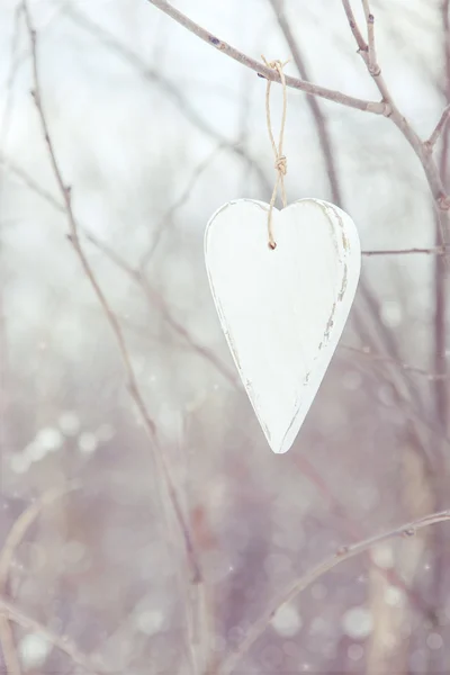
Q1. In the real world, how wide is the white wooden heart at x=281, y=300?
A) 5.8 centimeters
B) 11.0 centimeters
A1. A

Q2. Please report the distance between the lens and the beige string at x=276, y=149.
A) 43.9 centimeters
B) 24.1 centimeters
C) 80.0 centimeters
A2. A

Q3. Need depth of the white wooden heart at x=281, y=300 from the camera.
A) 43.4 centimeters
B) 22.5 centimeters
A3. A

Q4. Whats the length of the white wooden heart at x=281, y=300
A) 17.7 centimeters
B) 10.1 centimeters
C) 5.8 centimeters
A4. B

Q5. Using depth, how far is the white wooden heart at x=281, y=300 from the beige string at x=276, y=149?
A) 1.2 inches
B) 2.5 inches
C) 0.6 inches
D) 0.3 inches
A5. B

